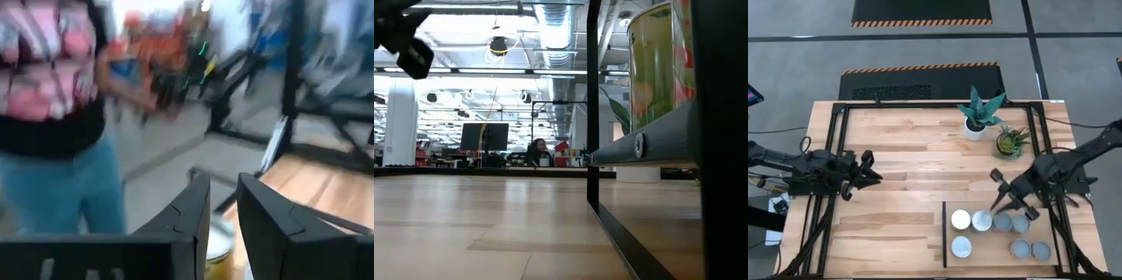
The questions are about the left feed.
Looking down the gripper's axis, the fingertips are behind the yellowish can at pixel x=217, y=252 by 97 mm.
